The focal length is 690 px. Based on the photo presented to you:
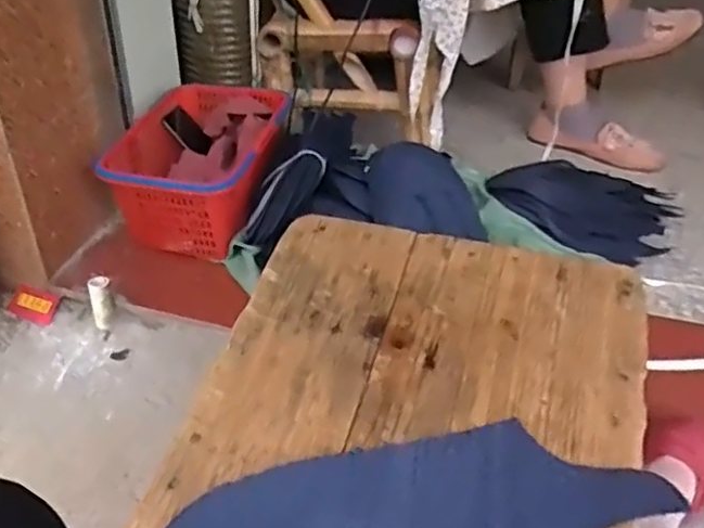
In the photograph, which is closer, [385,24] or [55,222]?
[55,222]

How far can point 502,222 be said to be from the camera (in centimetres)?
112.9

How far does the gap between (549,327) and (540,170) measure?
82.4 cm

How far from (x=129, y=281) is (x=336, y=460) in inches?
31.15

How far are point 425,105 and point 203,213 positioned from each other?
1.440 ft

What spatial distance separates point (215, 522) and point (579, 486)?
0.613 feet

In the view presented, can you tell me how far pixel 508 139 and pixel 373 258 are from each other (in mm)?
972

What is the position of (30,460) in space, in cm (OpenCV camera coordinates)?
(-41.4, 25.5, 84.4)

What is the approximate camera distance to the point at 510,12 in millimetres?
1335

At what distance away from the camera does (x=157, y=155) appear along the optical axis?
3.788ft

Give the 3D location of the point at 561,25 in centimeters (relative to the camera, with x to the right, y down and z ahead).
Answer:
(33.5, -39.3, 118.0)

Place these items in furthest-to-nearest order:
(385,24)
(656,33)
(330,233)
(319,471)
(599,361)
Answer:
(656,33), (385,24), (330,233), (599,361), (319,471)

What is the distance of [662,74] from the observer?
1611 mm

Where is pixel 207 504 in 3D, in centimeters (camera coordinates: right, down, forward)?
(-7.9, 13.0, 37.1)

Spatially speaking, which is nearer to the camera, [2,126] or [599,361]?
[599,361]

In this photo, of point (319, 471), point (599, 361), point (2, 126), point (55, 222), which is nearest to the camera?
point (319, 471)

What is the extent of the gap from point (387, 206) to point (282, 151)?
25.6cm

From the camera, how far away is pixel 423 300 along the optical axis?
472mm

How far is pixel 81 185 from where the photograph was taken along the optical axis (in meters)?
1.052

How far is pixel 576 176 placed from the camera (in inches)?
47.26

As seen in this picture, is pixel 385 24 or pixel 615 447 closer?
pixel 615 447

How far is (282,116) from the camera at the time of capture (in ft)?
3.819

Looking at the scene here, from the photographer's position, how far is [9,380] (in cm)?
94.2
